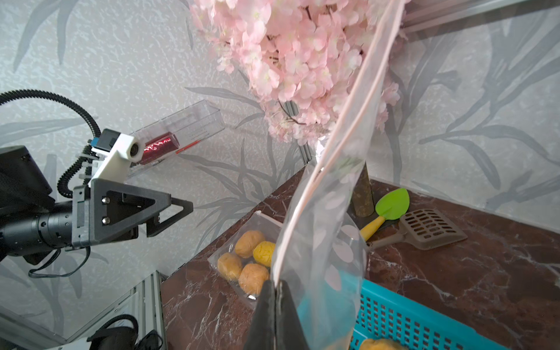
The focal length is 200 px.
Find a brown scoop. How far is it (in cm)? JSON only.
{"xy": [426, 230], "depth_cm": 42.5}
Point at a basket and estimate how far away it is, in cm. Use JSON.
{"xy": [393, 317], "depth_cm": 28.9}
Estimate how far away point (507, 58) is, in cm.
32.3
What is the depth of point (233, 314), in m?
0.468
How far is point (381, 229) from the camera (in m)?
0.491
